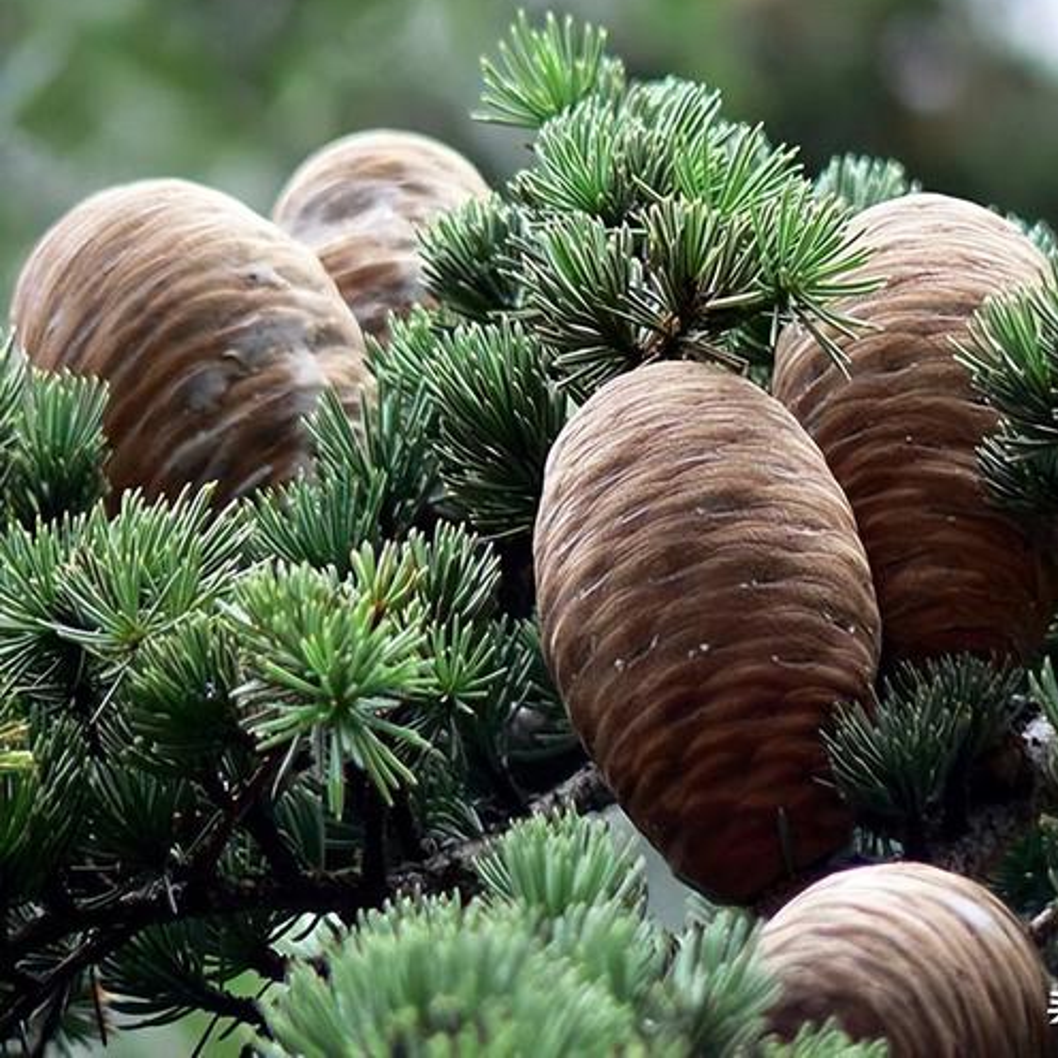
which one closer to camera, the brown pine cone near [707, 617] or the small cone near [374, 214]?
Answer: The brown pine cone.
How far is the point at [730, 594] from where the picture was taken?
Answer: About 47.9 cm.
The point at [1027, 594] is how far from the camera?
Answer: About 51.3 cm.
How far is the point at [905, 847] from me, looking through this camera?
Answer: About 49.0 cm.
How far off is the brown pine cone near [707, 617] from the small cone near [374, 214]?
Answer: About 18.1 cm.
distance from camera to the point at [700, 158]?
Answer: About 52.9 cm.
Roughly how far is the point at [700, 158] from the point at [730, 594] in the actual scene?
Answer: About 8.7 cm.
